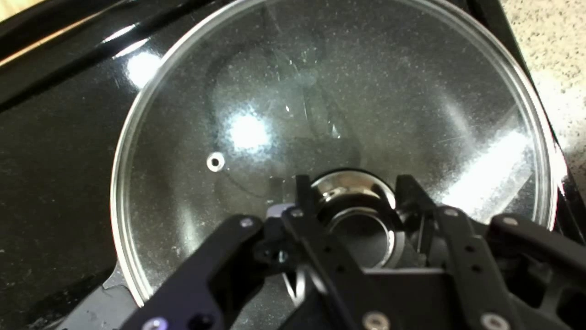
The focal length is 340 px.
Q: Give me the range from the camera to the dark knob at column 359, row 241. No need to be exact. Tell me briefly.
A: 17 cm or so.
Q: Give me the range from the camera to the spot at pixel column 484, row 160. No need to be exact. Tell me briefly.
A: 24 cm or so.
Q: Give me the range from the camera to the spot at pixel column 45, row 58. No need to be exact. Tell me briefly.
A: 24 cm or so.
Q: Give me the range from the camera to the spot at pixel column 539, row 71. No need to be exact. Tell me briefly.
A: 34 cm or so.
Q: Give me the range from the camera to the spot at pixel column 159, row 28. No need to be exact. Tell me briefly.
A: 25 cm or so.
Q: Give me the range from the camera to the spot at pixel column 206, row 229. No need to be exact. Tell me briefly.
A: 24 cm or so.
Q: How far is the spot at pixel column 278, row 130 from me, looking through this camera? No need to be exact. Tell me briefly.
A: It's 25 cm away.
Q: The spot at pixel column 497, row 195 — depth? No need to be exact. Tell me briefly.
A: 23 cm from the camera.
